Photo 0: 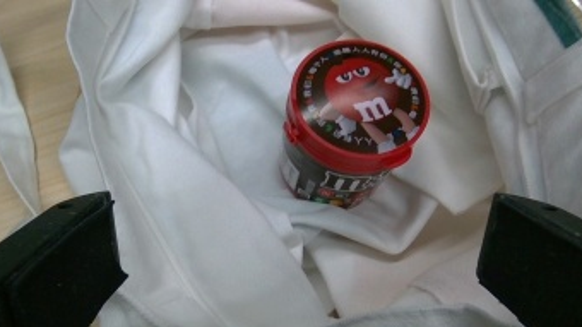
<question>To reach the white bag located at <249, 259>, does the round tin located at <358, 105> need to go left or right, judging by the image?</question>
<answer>left</answer>
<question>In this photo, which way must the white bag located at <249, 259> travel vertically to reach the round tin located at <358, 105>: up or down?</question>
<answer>up</answer>
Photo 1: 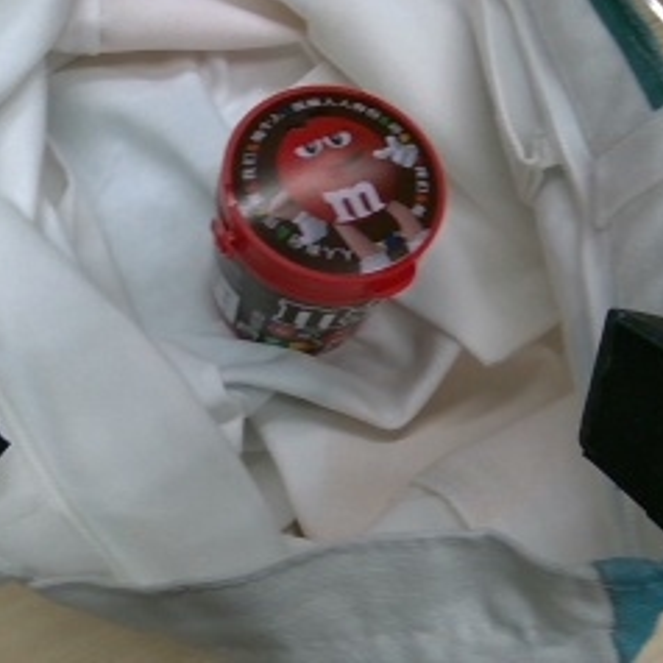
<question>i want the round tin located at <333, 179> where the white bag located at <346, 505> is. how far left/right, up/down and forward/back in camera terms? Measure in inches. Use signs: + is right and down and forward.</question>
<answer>[0.3, 3.8, 1.1]</answer>
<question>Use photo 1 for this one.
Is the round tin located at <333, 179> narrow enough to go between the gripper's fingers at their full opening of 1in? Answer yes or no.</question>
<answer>no</answer>
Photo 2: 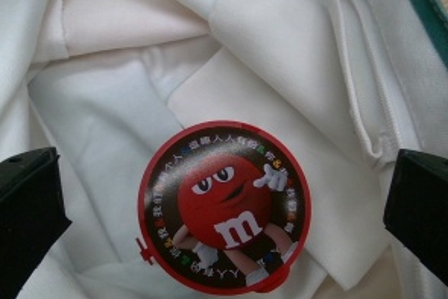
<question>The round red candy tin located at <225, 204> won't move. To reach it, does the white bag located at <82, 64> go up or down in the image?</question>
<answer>down</answer>
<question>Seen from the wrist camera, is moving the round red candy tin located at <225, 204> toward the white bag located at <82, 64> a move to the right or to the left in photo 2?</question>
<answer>left</answer>
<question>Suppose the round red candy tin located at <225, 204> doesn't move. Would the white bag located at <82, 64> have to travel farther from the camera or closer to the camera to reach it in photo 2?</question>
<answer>closer</answer>
